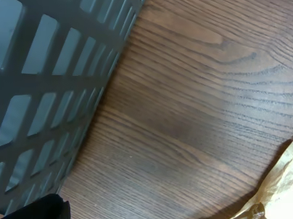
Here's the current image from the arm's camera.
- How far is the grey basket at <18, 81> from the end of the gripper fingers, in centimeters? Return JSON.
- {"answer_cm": 8.3}
